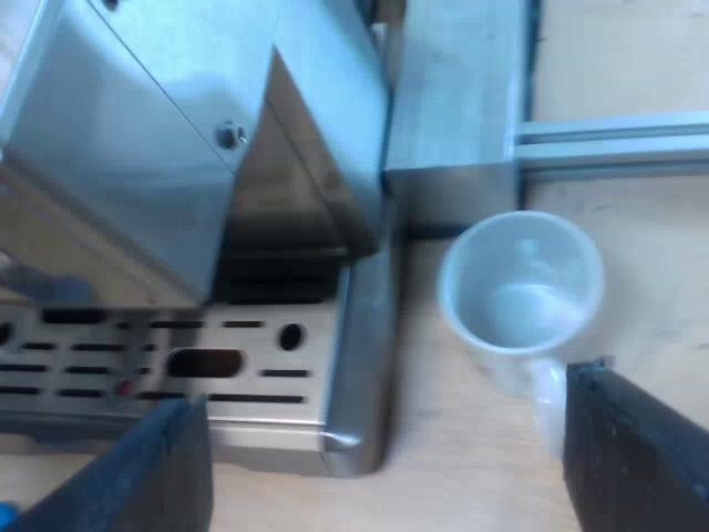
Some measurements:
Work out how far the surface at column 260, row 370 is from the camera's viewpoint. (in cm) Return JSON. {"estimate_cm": 41.4}
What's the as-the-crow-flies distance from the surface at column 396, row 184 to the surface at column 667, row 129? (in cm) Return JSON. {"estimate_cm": 18.1}
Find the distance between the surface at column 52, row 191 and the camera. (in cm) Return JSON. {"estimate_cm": 17.6}
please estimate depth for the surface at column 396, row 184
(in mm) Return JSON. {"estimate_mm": 436}
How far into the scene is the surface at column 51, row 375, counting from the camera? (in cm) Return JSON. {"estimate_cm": 45.4}
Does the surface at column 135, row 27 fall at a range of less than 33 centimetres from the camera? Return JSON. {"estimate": true}
